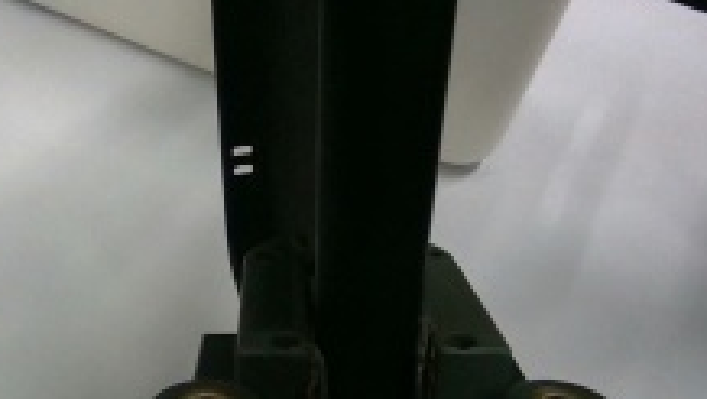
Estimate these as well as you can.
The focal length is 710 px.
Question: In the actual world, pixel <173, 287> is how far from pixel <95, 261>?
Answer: 30 millimeters

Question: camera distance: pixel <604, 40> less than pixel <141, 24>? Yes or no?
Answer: no

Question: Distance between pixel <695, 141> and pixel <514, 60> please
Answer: 140 millimeters

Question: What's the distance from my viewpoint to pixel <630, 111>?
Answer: 364 millimeters

